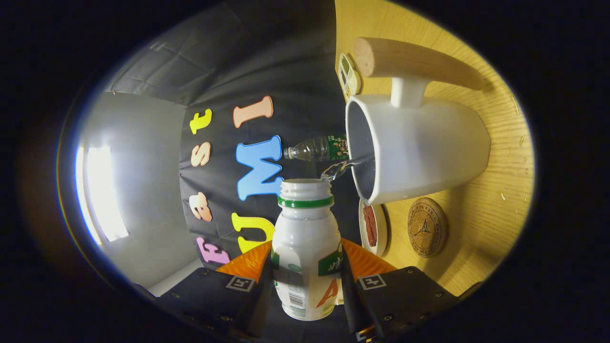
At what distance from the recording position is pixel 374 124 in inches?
2.29

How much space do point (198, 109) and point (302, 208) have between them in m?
1.41

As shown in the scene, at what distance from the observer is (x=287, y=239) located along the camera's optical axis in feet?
0.31

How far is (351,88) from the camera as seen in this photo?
358mm

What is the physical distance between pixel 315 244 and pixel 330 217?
0.03m

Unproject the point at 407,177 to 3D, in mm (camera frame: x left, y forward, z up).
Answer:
(-45, 62, 0)

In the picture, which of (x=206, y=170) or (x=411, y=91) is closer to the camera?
(x=411, y=91)

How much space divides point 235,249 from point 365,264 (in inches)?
40.41

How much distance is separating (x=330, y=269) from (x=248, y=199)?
0.82 meters

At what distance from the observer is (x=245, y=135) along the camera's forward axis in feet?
2.77

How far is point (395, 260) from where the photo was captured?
0.23m

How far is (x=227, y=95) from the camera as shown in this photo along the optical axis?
0.86 meters

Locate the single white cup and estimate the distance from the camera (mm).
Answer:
[419,147], 57 mm

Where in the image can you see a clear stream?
[345, 166]

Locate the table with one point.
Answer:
(496,200)

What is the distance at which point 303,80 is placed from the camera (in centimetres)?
76.3

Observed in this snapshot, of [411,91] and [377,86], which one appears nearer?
[411,91]

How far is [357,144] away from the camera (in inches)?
5.03

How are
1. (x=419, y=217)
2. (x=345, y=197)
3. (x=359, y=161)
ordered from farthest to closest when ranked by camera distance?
1. (x=345, y=197)
2. (x=419, y=217)
3. (x=359, y=161)

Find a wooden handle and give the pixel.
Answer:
[419,62]

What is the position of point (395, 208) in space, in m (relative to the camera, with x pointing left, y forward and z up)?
(-0.155, 0.246, -0.064)
